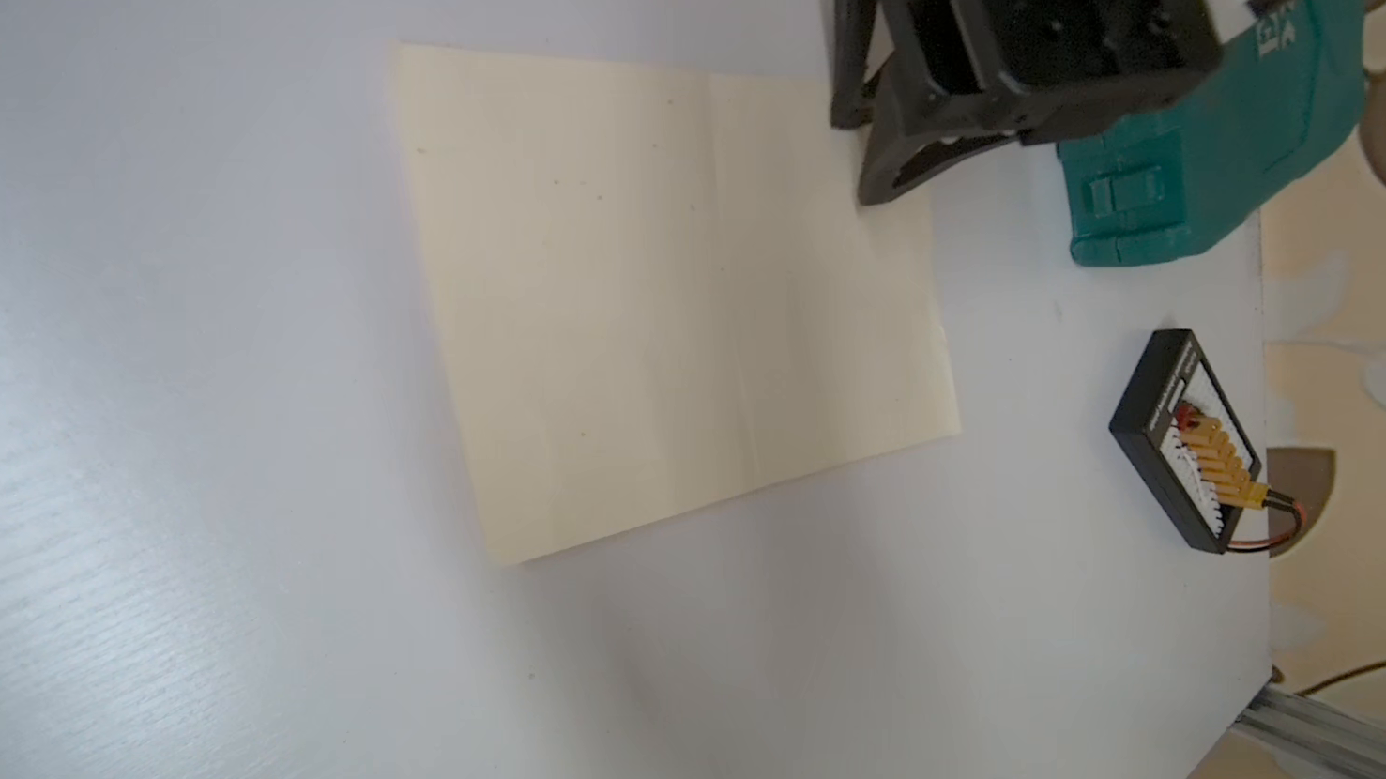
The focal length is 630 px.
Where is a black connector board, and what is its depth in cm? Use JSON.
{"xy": [1176, 381], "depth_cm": 36.6}
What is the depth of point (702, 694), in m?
0.263
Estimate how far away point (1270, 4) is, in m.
0.166
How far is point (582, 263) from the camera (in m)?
0.215
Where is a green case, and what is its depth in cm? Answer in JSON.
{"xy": [1176, 174], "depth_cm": 28.4}
